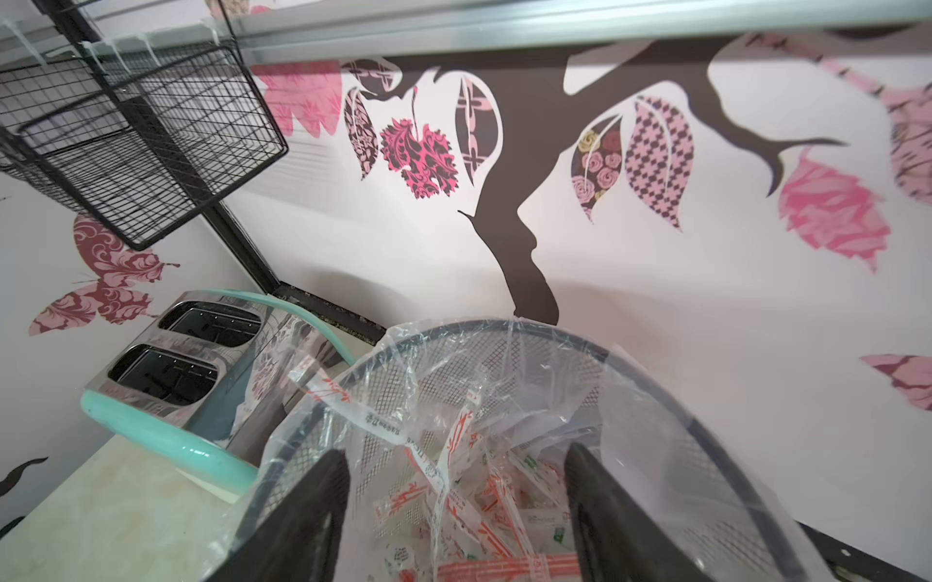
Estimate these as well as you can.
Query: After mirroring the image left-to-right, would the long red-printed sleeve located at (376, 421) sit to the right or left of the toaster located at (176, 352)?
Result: Left.
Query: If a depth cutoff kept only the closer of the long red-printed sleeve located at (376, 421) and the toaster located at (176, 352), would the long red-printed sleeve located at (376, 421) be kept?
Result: Yes.
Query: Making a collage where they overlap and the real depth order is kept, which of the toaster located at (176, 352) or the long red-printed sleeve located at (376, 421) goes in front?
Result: The long red-printed sleeve.
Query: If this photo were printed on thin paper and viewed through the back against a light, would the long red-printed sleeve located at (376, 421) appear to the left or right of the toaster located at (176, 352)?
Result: Left.
